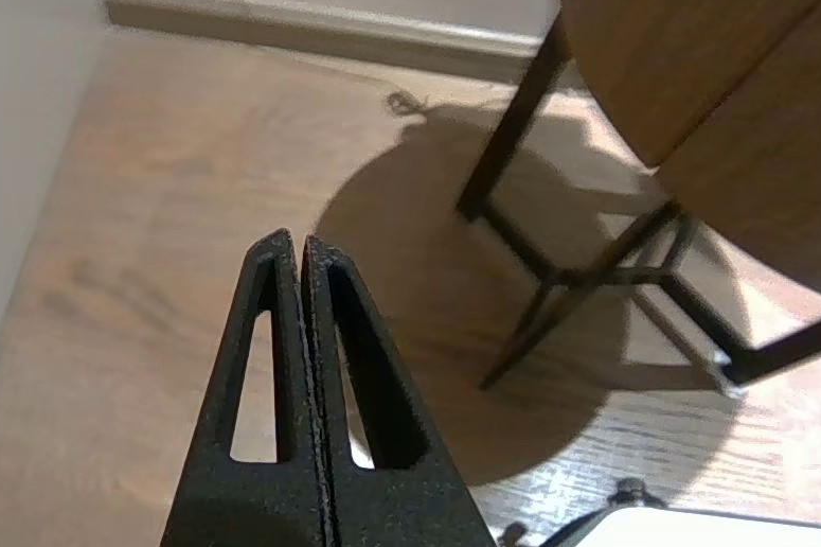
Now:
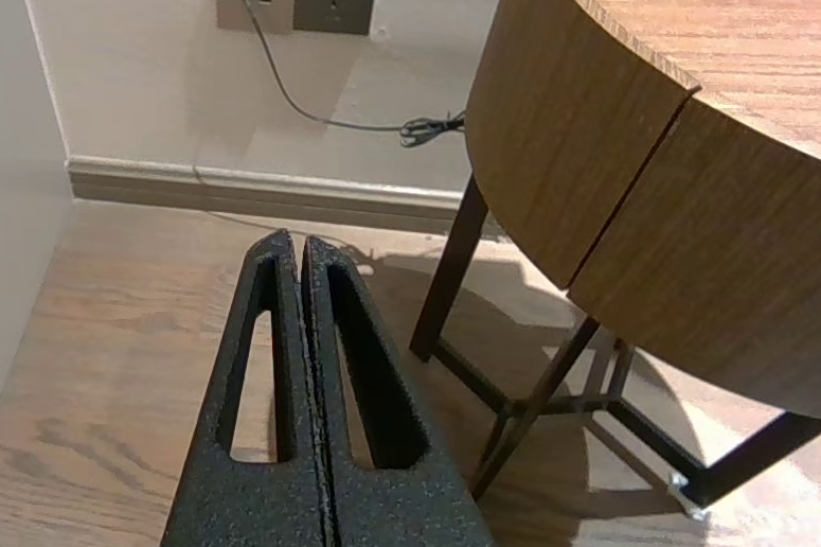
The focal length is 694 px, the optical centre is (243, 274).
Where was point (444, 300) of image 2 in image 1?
[499, 160]
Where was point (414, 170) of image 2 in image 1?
[485, 9]
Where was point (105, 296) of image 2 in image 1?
[140, 135]
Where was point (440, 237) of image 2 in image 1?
[504, 88]
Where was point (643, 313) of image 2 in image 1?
[741, 203]
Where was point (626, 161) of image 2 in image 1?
[765, 23]
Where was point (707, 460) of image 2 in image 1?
[754, 341]
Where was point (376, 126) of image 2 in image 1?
out of view
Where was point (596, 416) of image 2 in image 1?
[645, 288]
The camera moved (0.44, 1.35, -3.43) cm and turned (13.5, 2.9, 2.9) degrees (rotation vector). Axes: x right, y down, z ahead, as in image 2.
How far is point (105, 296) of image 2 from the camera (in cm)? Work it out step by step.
Same point in image 1: (140, 135)
Lens distortion: small
Corrected for the turn = (140, 135) rotated by (-13.5, -2.9, -2.9) degrees = (103, 306)
Disparity in y = 306 - 296 = 10 px
Pixels from centre = 306 - 274 = 32 px
Depth = (focal length · move down - pixels from centre · move ahead) / disparity = (694 · 1.35 - 32 · (-3.43)) / 10 = (936.9 - (-109.76)) / 10 = 1046.66 / 10 = 104.7 cm
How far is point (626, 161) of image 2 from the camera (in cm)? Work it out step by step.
Same point in image 1: (765, 23)
Lens distortion: small
Corrected for the turn = (765, 23) rotated by (-13.5, -2.9, -2.9) degrees = (677, 179)
Disparity in x = 677 - 626 = 51 px
Pixels from centre = 677 - 243 = 434 px
Depth = (focal length · move right - pixels from centre · move ahead) / disparity = (694 · 0.44 - 434 · (-3.43)) / 51 = (305.36 - (-1488.62)) / 51 = 1793.98 / 51 = 35.2 cm
